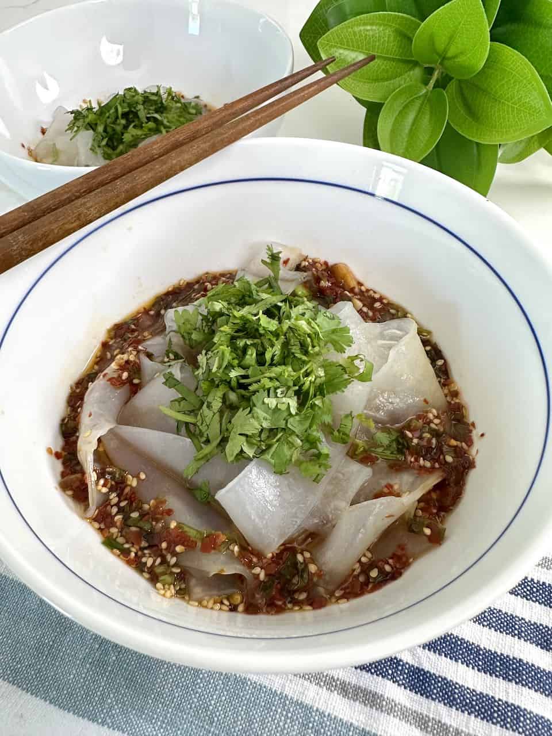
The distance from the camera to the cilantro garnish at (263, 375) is 0.311 m.
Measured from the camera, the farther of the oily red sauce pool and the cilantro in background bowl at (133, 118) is the cilantro in background bowl.
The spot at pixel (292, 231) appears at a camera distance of 0.368 m.
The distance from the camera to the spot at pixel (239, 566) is 0.309 m.
